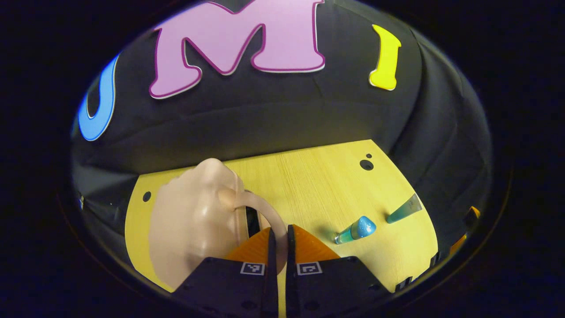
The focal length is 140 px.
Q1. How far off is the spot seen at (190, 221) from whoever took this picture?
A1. 11.9 centimetres

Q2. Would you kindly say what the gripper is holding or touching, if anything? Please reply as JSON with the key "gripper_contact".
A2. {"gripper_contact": "curved beige handle"}

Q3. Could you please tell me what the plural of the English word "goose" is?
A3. The plural of "goose" is "geese".

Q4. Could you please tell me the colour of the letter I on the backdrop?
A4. Bright yellow

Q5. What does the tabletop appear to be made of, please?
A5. The tabletop appears to be made of light-coloured wood.

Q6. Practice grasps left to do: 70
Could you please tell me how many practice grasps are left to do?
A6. There are 70 practice grasps left to do.

